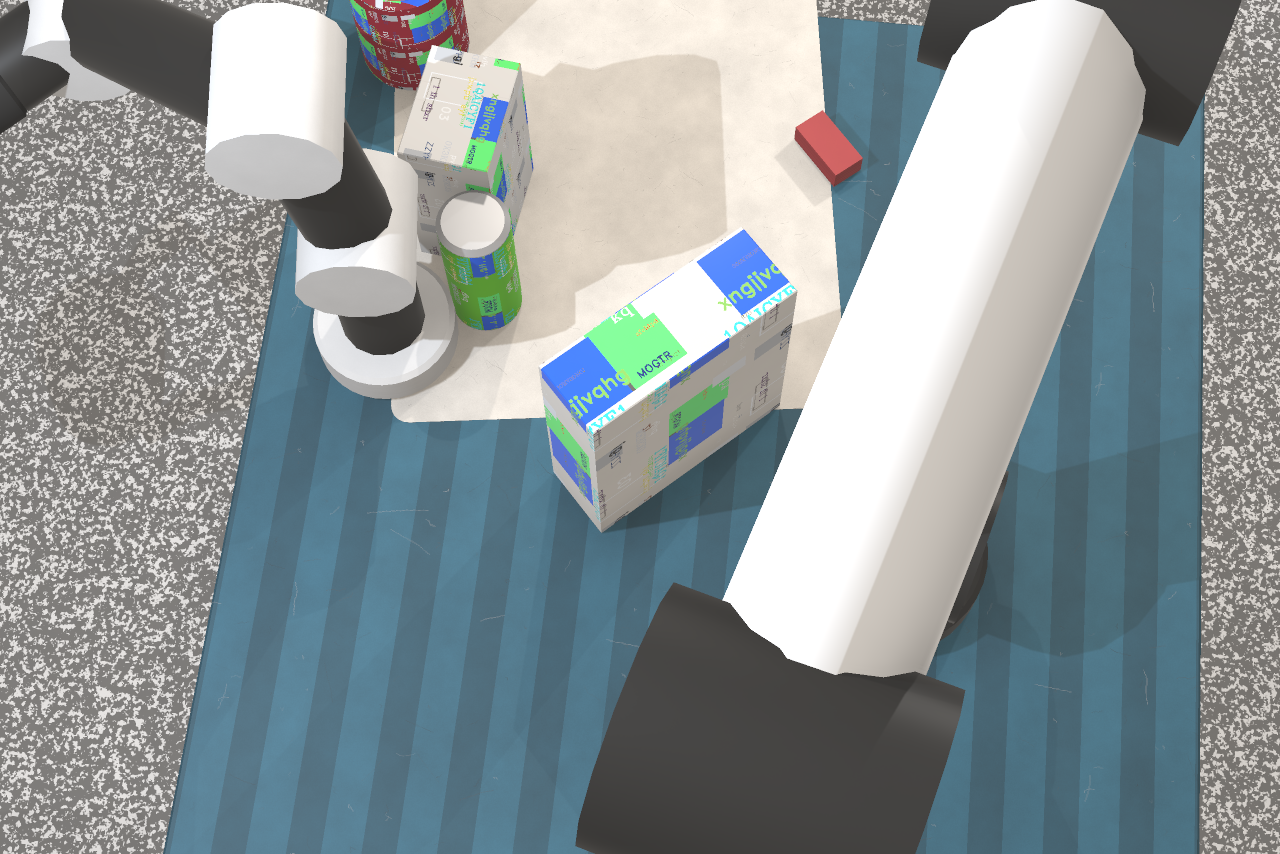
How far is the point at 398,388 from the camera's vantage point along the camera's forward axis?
1.461 m

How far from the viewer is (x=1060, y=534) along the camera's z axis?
1439mm

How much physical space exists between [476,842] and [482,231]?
16.68 inches

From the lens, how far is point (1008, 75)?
799 mm

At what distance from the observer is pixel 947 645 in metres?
1.410

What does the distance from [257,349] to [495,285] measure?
1.054m

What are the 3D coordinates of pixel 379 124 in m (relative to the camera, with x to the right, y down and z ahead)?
(-0.207, -0.240, 1.566)

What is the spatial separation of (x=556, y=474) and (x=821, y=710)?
751 millimetres

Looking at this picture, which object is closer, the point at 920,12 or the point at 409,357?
the point at 409,357

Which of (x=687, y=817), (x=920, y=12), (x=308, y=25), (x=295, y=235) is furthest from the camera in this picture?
(x=920, y=12)

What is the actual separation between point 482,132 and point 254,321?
111.2cm

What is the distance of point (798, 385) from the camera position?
148.3 cm

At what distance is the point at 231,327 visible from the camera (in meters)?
2.429

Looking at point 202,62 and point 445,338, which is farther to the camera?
point 445,338

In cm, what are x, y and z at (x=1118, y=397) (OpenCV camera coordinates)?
(35.8, -2.2, 147.7)

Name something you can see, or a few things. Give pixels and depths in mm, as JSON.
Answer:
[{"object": "can", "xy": [479, 259], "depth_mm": 1383}]

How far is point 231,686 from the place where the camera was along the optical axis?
140.3 cm

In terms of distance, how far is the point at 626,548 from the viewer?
143.8cm
